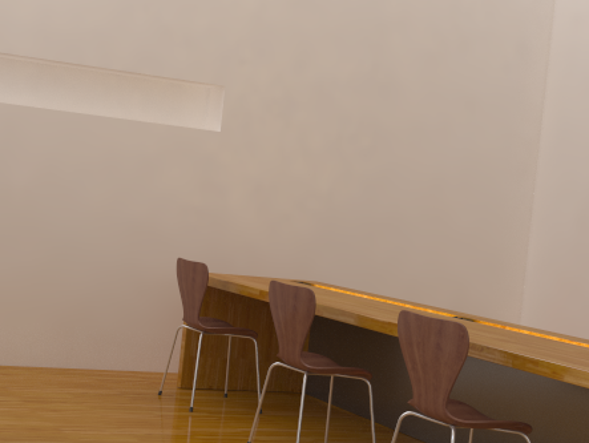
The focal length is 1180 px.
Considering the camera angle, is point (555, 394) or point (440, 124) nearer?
point (555, 394)

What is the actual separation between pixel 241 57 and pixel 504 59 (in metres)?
1.82

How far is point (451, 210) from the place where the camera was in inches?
292

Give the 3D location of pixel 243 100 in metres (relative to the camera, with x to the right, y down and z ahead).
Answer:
(-0.29, -0.69, 6.73)

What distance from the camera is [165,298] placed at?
6.58 m

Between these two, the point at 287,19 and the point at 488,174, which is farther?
the point at 488,174

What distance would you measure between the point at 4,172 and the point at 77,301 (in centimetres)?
81

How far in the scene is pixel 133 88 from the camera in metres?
6.65

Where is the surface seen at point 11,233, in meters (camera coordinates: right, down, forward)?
(-1.50, 0.06, 6.15)

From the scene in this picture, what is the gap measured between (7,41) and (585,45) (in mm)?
3545

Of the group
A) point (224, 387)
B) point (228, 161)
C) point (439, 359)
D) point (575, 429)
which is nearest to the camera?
point (439, 359)

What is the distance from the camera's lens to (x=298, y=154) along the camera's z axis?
272 inches

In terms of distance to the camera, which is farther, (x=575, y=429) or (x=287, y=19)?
(x=287, y=19)

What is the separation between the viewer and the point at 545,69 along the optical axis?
7.69 meters

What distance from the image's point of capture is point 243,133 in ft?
22.1

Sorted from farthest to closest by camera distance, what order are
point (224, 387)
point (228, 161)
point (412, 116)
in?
point (412, 116) > point (228, 161) > point (224, 387)

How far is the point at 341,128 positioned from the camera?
703 centimetres

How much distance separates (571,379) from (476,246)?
4.05m

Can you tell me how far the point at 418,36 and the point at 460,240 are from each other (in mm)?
1293

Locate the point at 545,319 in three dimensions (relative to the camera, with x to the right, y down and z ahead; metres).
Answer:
(1.56, 0.61, 7.50)

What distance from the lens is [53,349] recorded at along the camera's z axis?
6295 mm

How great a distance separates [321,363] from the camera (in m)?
4.82

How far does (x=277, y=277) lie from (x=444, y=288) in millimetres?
1170
